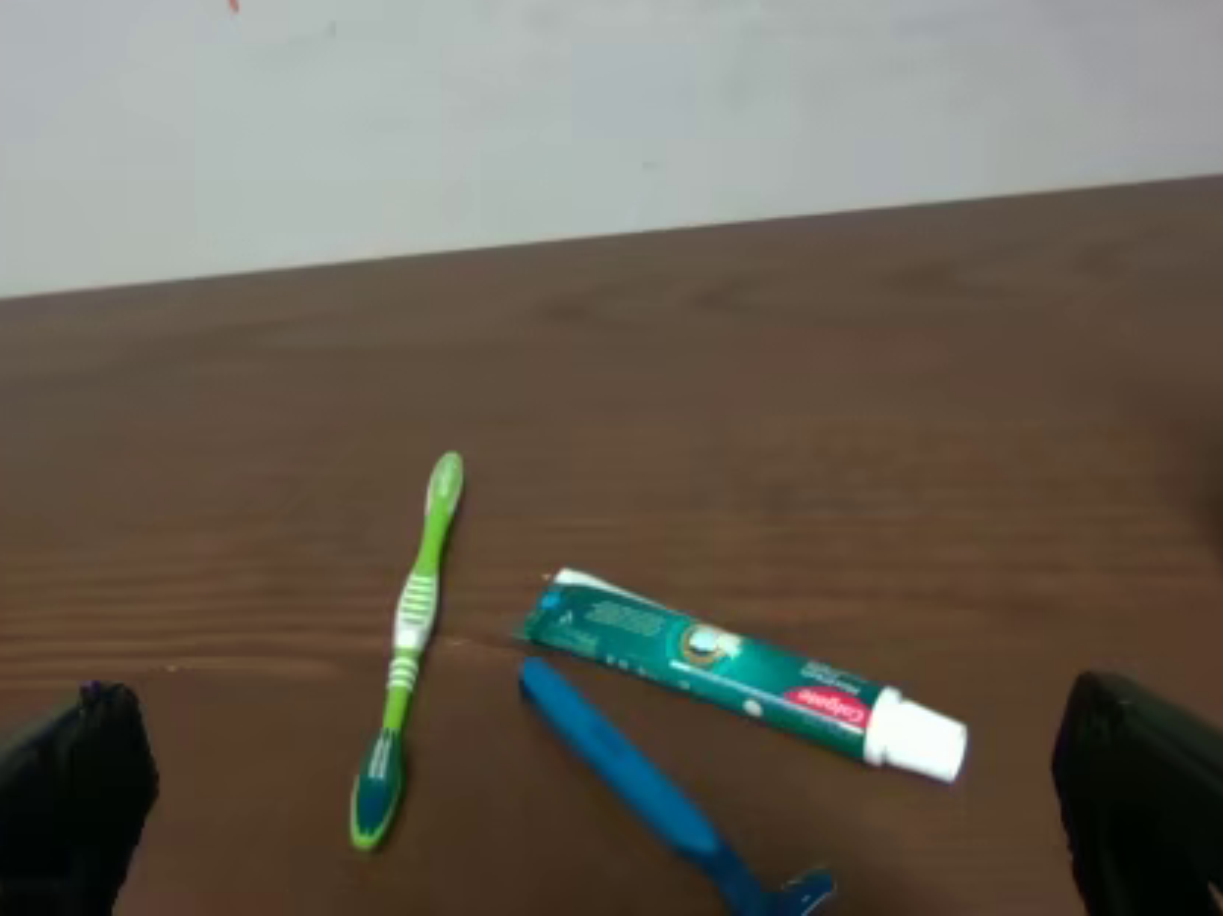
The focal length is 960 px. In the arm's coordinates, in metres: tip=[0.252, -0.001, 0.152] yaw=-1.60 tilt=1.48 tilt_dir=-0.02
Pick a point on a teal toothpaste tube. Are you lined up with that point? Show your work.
Teal toothpaste tube: at (593, 619)
Where the gripper would land if lowered straight down: below the image
Offset right in the image ≈ -0.008 m
Offset up in the image ≈ 0.166 m
Image right, in the arm's axes = (cos(yaw), sin(yaw)) = (cos(-1.60), sin(-1.60)) = (-0.029, -1.000)
Image up, in the arm's axes = (-sin(yaw), cos(yaw)) = (1.000, -0.029)
Move = offset right · image right + offset up · image up = -0.008 · (-0.029, -1.000) + 0.166 · (1.000, -0.029) = (0.166, 0.003) m
Target = tip + move = (0.252, -0.001) + (0.166, 0.003) = (0.418, 0.002) m
Distance to move = √(0.166² + 0.003²) = 0.166 m
Lined up (within 0.02 m)? 0.166 ≥ 0.02, so no
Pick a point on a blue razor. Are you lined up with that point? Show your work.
Blue razor: at (602, 743)
Where the gripper would land if lowered straight down: below the image
Offset right in the image ≈ -0.005 m
Offset up in the image ≈ 0.116 m
Image right, in the arm's axes = (cos(yaw), sin(yaw)) = (cos(-1.60), sin(-1.60)) = (-0.029, -1.000)
Image up, in the arm's axes = (-sin(yaw), cos(yaw)) = (1.000, -0.029)
Move = offset right · image right + offset up · image up = -0.005 · (-0.029, -1.000) + 0.116 · (1.000, -0.029) = (0.116, 0.002) m
Target = tip + move = (0.252, -0.001) + (0.116, 0.002) = (0.368, 0.001) m
Distance to move = √(0.116² + 0.002²) = 0.116 m
Lined up (within 0.02 m)? 0.116 ≥ 0.02, so no
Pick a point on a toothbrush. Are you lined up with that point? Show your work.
Toothbrush: at (378, 779)
Where the gripper would land if lowered straight down: below the image
Offset right in the image ≈ -0.070 m
Offset up in the image ≈ 0.112 m
Image right, in the arm's axes = (cos(yaw), sin(yaw)) = (cos(-1.60), sin(-1.60)) = (-0.029, -1.000)
Image up, in the arm's axes = (-sin(yaw), cos(yaw)) = (1.000, -0.029)
Move = offset right · image right + offset up · image up = -0.070 · (-0.029, -1.000) + 0.112 · (1.000, -0.029) = (0.114, 0.067) m
Target = tip + move = (0.252, -0.001) + (0.114, 0.067) = (0.366, 0.066) m
Distance to move = √(0.114² + 0.067²) = 0.132 m
Lined up (within 0.02 m)? 0.132 ≥ 0.02, so no
